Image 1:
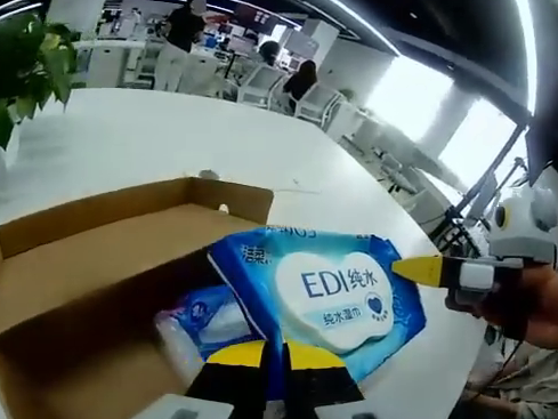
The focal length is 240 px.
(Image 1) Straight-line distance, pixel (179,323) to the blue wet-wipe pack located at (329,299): 13 cm.
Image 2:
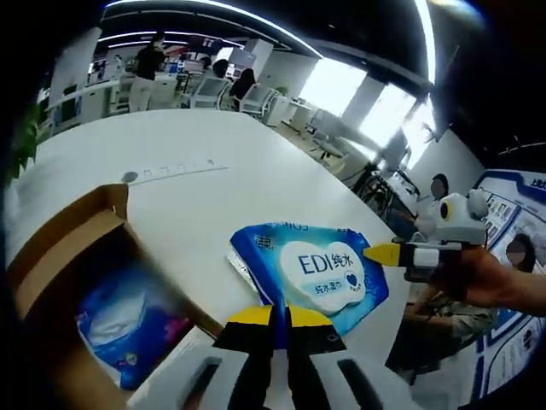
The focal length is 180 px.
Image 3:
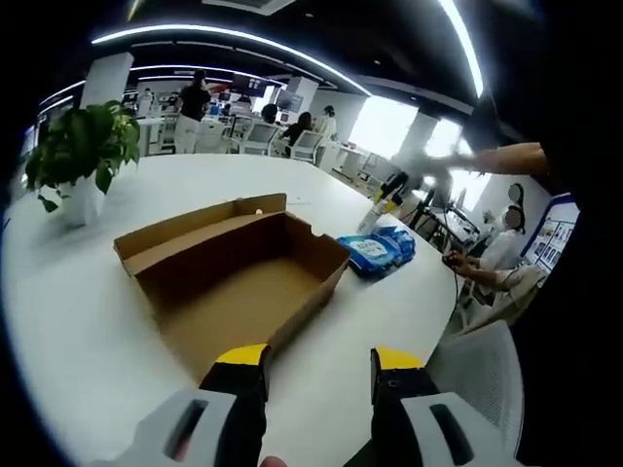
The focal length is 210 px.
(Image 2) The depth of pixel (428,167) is 273 cm.
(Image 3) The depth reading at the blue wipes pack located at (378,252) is 47 cm.
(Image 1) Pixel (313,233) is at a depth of 16 cm.
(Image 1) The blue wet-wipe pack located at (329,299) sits 13 cm from the camera.
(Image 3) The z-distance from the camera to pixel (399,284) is 49 cm.
